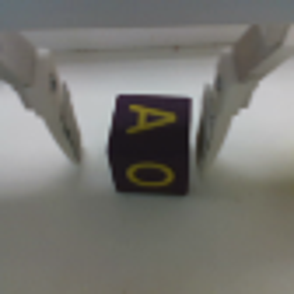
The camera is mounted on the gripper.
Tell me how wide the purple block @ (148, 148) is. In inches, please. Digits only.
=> 1.3
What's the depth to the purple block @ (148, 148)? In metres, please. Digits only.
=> 0.157
